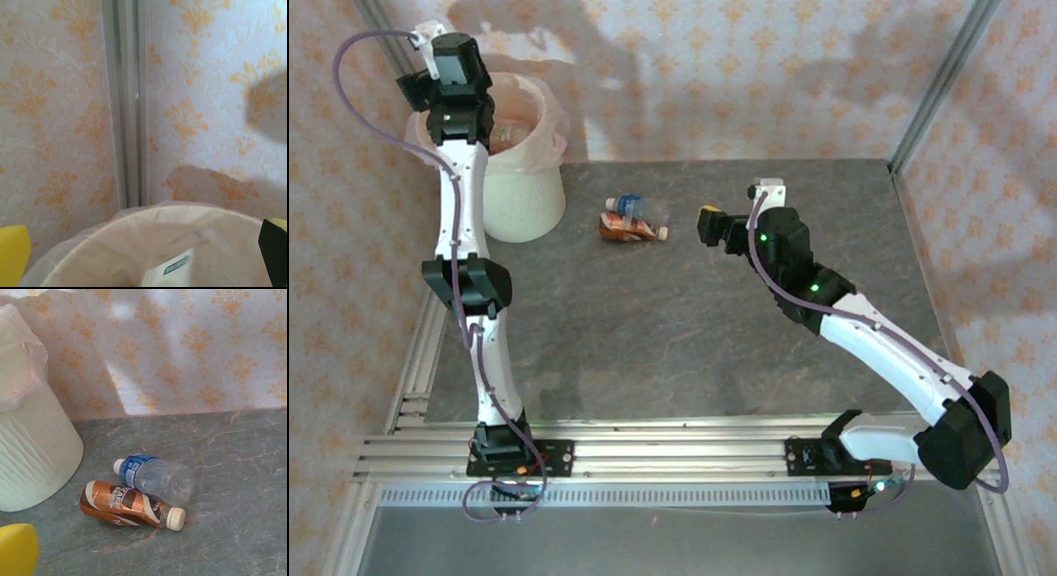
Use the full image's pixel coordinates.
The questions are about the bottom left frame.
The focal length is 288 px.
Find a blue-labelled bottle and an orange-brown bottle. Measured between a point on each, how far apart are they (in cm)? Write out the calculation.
Blue-labelled bottle: at (155, 476), depth ≈ 42.9 cm
Orange-brown bottle: at (128, 505), depth ≈ 42.3 cm
Difference across the image ≈ 5.7 cm
Depth difference = 42.9 - 42.3 = 0.6 cm
Straight-line distance = sqrt(difference across the image^2 + depth difference^2) = sqrt(5.7^2 + 0.6^2) = 5.7 cm
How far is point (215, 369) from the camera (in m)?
0.543
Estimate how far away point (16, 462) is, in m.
0.491
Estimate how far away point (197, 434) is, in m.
0.567
